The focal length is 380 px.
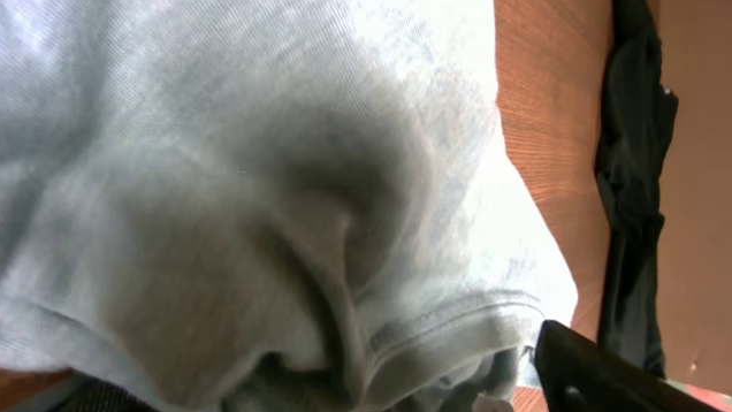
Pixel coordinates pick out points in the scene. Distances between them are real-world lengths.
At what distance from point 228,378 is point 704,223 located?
76.5 cm

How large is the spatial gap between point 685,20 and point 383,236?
803mm

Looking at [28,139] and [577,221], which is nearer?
[28,139]

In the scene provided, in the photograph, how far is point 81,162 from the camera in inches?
3.03

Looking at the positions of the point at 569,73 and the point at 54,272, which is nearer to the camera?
the point at 54,272

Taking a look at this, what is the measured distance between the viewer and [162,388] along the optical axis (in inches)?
3.20

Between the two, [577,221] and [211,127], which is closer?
[211,127]

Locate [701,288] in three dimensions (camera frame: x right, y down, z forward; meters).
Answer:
(0.534, 0.131, 0.587)

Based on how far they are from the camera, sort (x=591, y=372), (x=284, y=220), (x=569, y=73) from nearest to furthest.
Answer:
1. (x=591, y=372)
2. (x=284, y=220)
3. (x=569, y=73)

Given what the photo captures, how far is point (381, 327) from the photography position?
11.2 cm

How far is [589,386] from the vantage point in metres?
0.073

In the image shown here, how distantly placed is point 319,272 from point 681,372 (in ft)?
2.504

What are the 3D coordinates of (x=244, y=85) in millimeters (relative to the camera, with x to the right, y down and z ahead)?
(-30, -30, 93)

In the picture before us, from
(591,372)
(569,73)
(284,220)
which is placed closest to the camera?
(591,372)

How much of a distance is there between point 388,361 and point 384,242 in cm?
3.5

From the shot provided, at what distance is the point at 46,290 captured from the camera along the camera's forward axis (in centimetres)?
7.3

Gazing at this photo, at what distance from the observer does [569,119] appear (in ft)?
1.060

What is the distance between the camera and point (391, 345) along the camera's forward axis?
4.40 inches

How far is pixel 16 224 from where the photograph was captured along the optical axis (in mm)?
73

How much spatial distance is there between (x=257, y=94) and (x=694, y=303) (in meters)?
0.767

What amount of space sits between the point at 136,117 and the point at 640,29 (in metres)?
0.557

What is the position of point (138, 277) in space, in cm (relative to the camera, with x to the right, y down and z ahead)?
(-4.7, 1.5, 7.7)

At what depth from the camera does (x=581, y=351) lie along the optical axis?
0.250 feet
